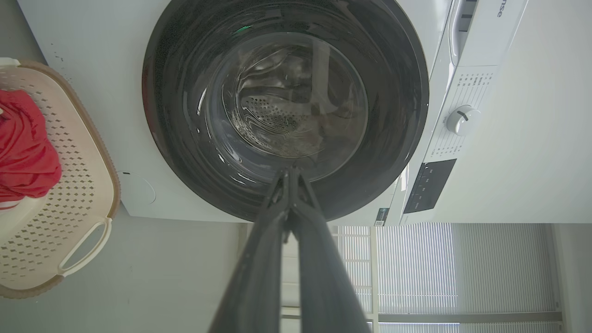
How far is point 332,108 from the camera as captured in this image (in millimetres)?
457

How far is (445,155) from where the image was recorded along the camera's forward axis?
483mm

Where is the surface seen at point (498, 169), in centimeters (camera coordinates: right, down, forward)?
(48.8, 2.5, 52.4)

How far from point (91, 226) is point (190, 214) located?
0.229m

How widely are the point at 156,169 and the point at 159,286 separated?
1.812 ft

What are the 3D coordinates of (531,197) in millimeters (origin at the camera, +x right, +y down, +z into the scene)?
(634, 103, 575)

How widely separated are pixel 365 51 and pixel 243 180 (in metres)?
0.344

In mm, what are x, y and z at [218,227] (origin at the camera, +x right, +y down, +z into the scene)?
(-441, 397, 1326)

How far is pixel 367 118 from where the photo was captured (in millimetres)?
421

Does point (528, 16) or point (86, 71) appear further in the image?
point (86, 71)

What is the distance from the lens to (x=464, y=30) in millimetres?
349

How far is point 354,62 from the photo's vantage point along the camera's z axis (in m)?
0.372

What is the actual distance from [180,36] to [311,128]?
0.952ft

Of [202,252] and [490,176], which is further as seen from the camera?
[202,252]

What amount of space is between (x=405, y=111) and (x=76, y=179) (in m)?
0.631

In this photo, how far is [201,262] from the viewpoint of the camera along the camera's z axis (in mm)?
1133

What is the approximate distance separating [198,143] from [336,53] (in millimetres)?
307

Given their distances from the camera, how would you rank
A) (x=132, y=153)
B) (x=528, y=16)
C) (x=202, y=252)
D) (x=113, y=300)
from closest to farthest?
(x=528, y=16) → (x=132, y=153) → (x=113, y=300) → (x=202, y=252)

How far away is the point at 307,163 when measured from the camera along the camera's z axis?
522mm

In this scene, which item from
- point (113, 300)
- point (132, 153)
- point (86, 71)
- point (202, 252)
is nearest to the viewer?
point (86, 71)

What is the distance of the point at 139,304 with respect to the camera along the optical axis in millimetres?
713

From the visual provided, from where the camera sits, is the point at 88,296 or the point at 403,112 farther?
the point at 88,296

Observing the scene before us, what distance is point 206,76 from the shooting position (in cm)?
40.3
